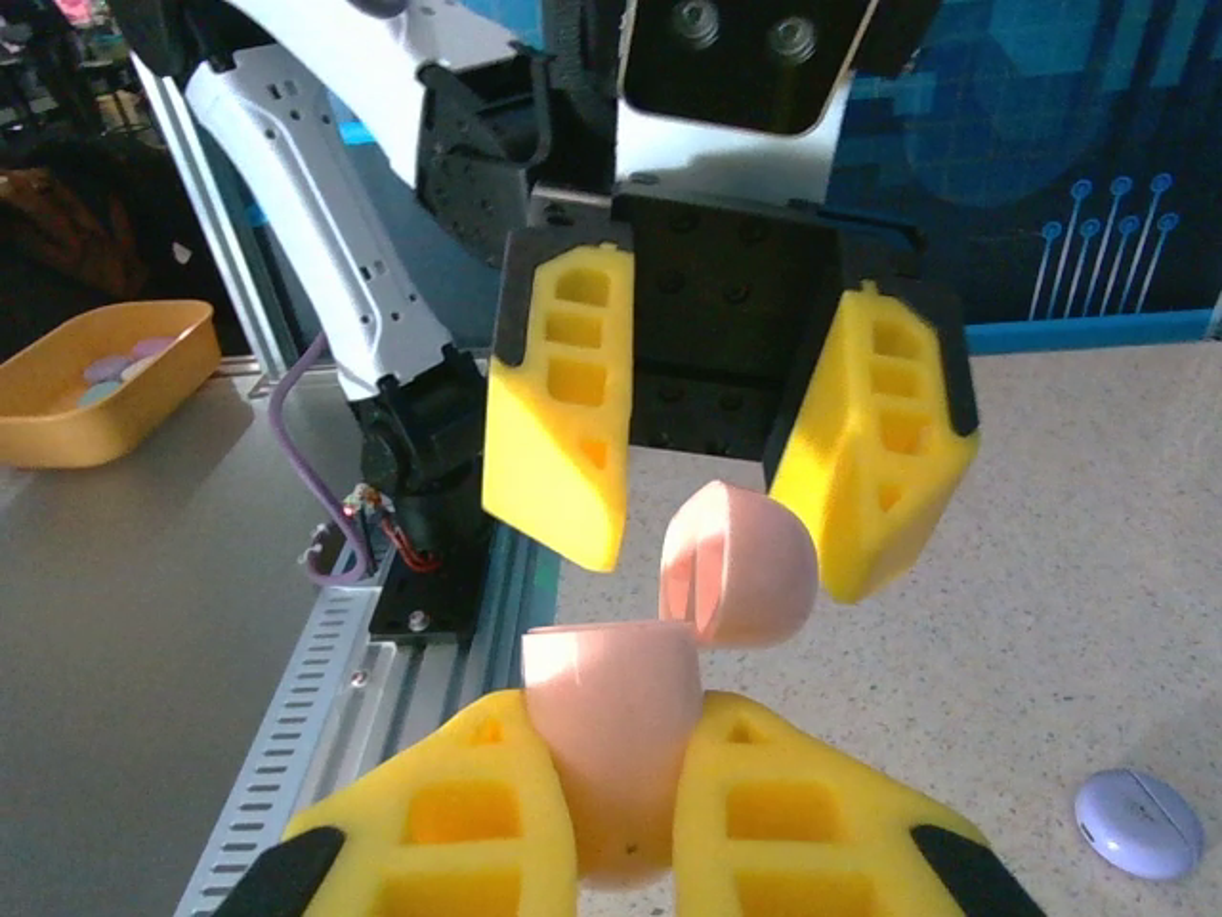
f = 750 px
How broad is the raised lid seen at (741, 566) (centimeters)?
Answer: Just about 2.2 cm.
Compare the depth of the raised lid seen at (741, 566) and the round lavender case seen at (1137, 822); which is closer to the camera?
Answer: That would be the raised lid.
